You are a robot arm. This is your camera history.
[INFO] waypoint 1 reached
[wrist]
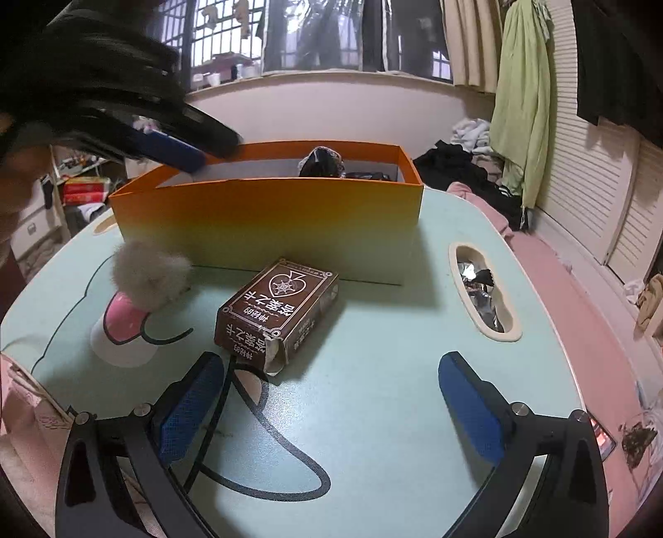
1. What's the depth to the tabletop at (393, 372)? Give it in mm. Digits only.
118
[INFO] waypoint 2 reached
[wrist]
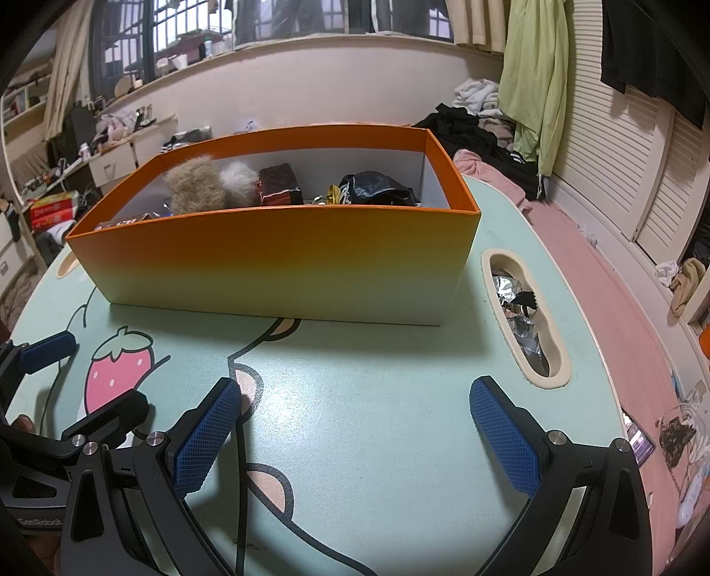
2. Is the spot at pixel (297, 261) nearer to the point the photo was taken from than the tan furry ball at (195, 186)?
Yep.
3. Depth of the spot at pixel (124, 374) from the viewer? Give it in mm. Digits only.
119
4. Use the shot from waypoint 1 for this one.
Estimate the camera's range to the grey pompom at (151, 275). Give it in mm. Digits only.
135
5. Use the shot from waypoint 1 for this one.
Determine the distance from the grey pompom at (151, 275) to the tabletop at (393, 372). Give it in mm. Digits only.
156
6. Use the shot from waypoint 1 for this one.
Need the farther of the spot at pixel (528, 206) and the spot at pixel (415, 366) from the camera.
spot at pixel (528, 206)
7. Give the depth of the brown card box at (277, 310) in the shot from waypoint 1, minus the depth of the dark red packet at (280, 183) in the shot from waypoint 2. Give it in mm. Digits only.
-49
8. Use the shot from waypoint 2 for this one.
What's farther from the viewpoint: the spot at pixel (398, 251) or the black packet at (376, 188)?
black packet at (376, 188)
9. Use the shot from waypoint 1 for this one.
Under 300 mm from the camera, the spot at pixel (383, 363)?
Yep.
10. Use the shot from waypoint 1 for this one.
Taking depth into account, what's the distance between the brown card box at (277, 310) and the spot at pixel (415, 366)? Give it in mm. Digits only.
74
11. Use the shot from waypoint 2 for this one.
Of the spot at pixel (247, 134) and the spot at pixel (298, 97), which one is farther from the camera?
spot at pixel (298, 97)
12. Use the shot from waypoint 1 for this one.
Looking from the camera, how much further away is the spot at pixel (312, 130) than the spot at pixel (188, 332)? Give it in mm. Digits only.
1170
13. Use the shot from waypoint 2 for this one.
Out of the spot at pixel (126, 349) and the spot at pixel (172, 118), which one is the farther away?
spot at pixel (172, 118)
